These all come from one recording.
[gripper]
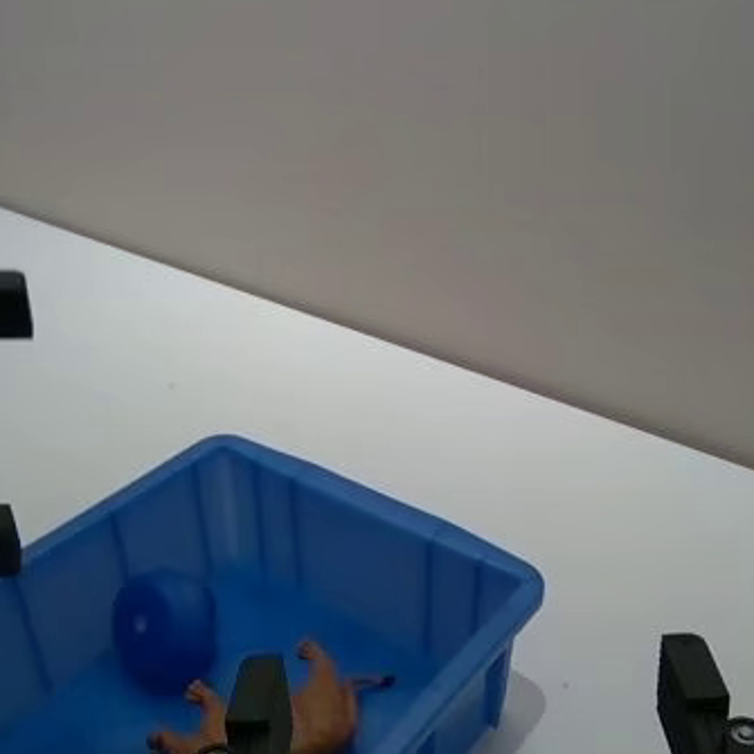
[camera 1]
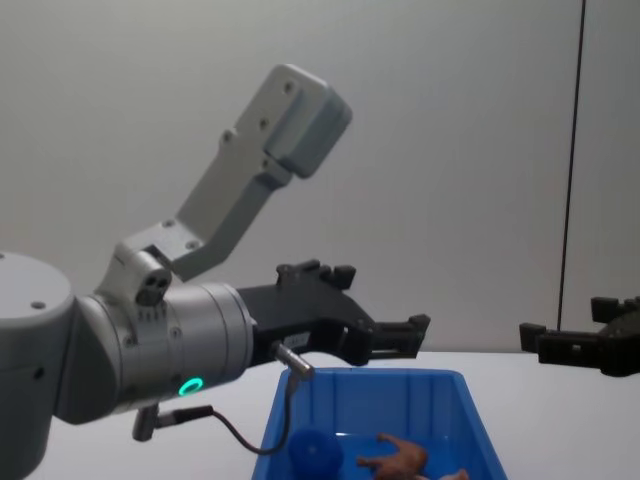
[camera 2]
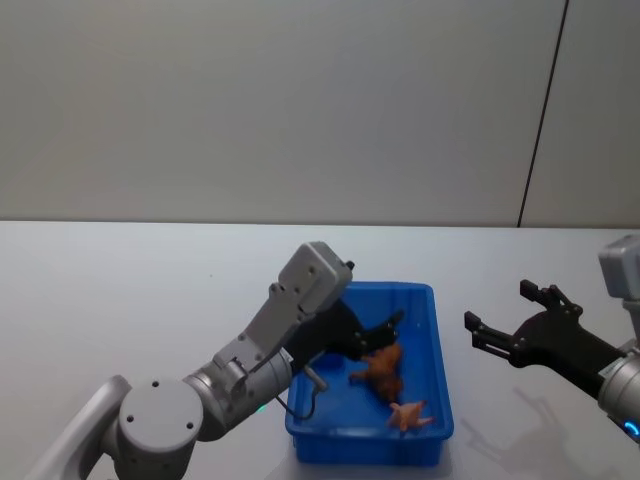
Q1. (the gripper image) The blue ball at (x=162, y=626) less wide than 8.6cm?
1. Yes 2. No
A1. 1. Yes

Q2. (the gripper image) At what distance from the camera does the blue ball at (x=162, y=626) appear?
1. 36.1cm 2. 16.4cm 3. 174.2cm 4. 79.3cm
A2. 1. 36.1cm

